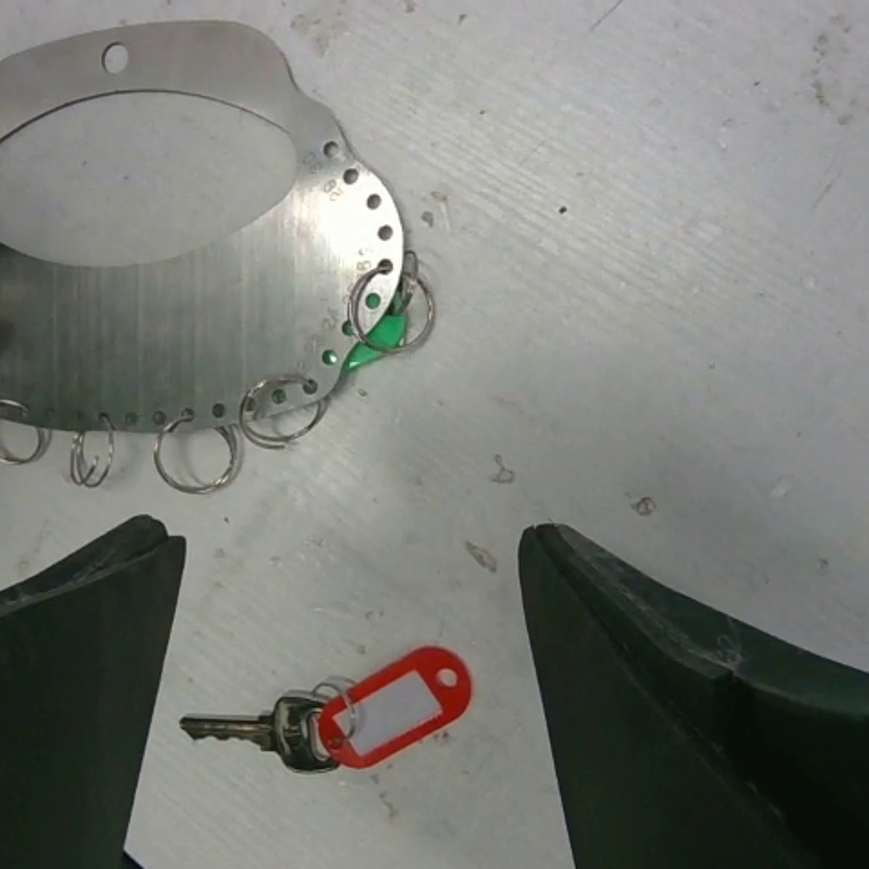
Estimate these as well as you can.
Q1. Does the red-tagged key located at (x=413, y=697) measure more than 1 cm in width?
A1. Yes

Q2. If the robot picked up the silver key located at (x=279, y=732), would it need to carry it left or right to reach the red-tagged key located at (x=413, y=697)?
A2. right

